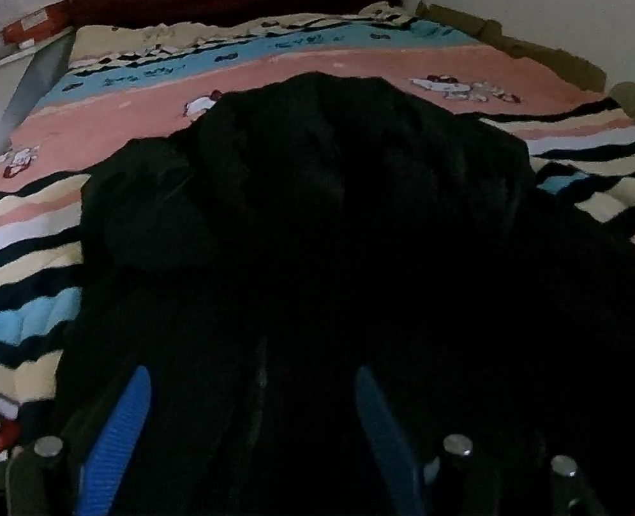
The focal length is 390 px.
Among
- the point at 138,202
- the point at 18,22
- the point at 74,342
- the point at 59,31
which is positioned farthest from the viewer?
the point at 59,31

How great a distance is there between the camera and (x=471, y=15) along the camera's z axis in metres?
1.226

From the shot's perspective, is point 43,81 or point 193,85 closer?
point 193,85

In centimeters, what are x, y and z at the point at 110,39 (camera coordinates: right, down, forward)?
(-77.8, -87.8, 121.3)

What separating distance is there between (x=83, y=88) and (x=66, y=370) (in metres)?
1.099

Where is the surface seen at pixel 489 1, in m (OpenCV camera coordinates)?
(0.670, -0.918, 1.108)

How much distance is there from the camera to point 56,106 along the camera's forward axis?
0.864 m

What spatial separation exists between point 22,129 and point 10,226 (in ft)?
1.926

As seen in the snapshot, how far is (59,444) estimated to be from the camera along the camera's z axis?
0.204ft

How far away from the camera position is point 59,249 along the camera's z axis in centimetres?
36.6

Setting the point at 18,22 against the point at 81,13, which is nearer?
the point at 18,22

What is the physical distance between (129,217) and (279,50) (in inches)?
40.12

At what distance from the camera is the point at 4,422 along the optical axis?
20.4 cm

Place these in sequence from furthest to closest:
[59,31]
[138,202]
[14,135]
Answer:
[59,31] → [14,135] → [138,202]

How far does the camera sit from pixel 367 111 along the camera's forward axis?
29.2 centimetres

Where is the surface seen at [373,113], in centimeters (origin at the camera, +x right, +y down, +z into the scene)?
(4.7, -11.3, 29.2)

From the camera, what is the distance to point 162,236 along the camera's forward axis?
0.283 meters

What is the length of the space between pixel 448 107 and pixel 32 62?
1.386 meters

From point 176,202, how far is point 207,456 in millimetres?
189

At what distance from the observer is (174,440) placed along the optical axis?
184 millimetres

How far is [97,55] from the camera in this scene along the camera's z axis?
1.181m

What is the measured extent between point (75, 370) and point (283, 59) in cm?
100.8
